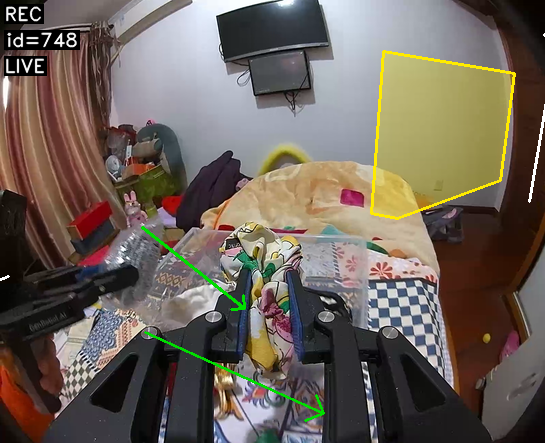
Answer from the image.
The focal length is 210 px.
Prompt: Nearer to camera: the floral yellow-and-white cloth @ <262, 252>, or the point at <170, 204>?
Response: Looks like the floral yellow-and-white cloth @ <262, 252>.

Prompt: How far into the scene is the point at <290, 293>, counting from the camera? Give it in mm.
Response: It's about 97 mm away.

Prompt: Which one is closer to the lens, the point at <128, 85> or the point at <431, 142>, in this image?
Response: It looks like the point at <431, 142> is nearer.

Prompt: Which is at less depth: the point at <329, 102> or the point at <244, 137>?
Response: The point at <329, 102> sits closer.

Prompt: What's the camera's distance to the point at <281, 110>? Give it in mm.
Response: Roughly 1317 mm from the viewpoint.

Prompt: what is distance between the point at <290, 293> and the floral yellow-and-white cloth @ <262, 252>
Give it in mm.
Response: 38 mm or so.

